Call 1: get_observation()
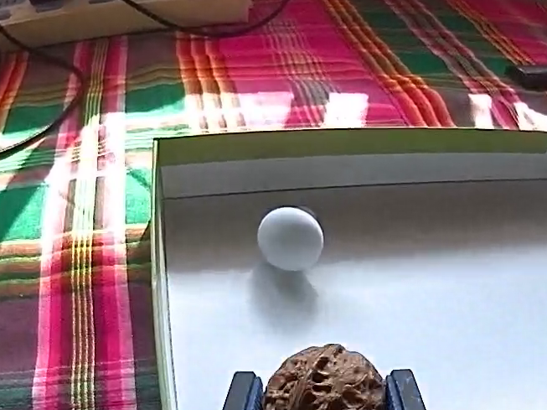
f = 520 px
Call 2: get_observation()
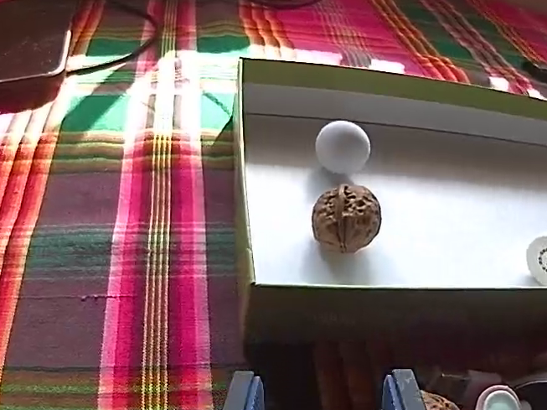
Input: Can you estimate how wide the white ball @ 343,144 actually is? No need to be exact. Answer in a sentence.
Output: That'd be about 0.03 m.
